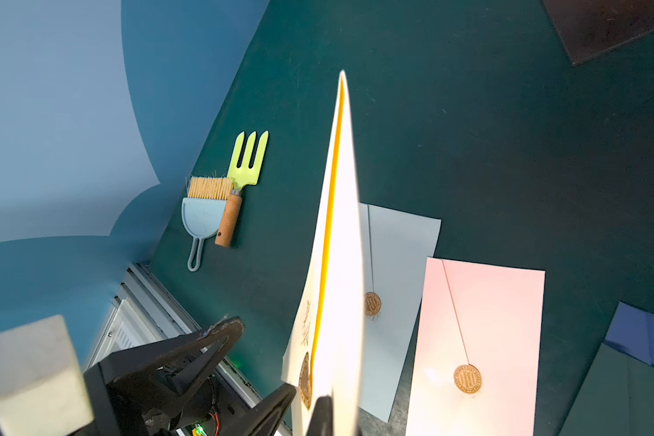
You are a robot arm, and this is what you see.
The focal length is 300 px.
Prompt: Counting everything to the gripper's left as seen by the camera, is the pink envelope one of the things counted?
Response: No.

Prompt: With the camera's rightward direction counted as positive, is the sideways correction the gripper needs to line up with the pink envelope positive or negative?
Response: Positive.

